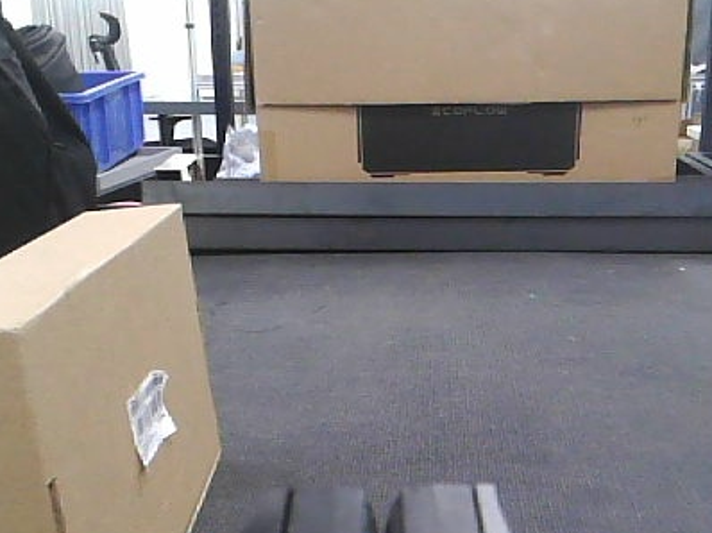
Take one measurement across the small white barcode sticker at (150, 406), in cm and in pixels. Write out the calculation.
Real size: about 3.4 cm
Edge pixels: (146, 378), (157, 454)
Apparent size = sqrt((157 - 146)^2 + (454 - 378)^2) = 77 px
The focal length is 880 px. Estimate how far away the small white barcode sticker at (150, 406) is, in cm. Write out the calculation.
Depth = focal length * real size / apparent size = 880 * 3.4 / 77 = 38.9 cm
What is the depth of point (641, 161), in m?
0.97
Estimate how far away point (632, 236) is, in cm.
95.6
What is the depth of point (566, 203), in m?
0.95
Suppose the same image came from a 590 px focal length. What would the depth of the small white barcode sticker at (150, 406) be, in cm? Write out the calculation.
Depth = focal length * real size / apparent size = 590 * 3.4 / 77 = 26.1 cm
